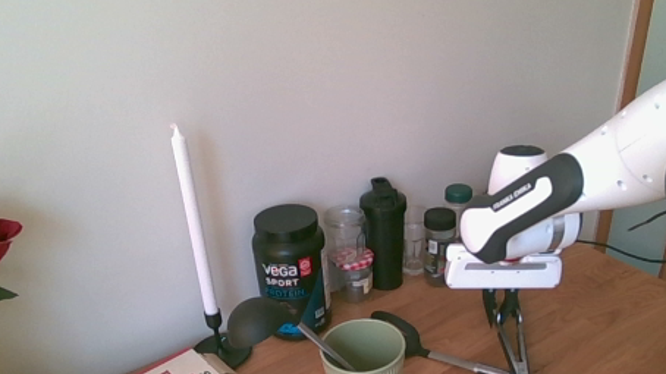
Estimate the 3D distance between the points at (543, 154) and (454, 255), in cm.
22.2
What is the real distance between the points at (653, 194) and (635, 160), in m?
0.051
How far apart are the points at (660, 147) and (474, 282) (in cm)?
48.4
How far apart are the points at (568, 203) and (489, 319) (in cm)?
43.3
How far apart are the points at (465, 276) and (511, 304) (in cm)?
11.0
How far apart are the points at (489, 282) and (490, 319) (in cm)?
8.8
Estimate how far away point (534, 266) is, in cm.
98.9
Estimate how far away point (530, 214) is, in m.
0.705
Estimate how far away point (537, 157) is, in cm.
86.0
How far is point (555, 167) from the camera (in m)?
0.659
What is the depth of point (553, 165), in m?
0.662
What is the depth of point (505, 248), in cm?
79.7
